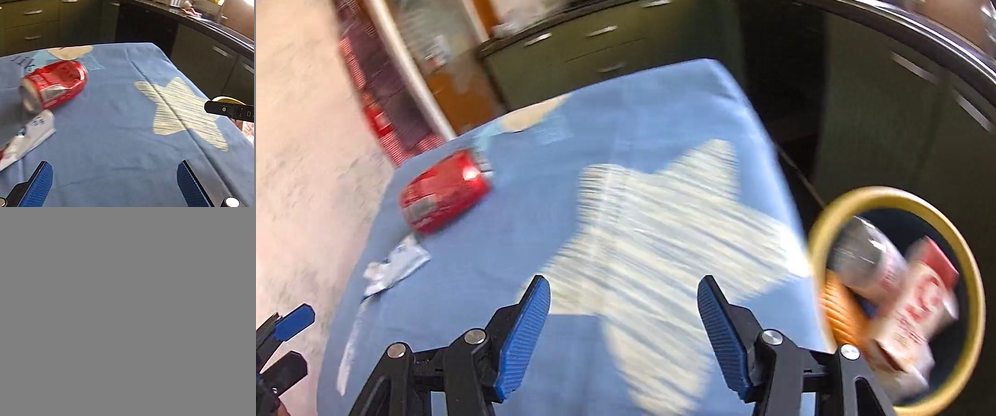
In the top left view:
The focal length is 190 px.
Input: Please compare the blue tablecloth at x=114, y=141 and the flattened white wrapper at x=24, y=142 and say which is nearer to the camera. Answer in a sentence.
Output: Between the blue tablecloth at x=114, y=141 and the flattened white wrapper at x=24, y=142, the lens is nearest to the flattened white wrapper.
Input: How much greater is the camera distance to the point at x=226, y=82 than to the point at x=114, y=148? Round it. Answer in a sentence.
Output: The distance from the camera to the point at x=226, y=82 exceeds that to the point at x=114, y=148 by 60 centimeters.
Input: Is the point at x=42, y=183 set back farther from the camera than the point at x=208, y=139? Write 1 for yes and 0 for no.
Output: 0
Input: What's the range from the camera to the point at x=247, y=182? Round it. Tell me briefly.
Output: The point at x=247, y=182 sits 24 centimeters from the camera.
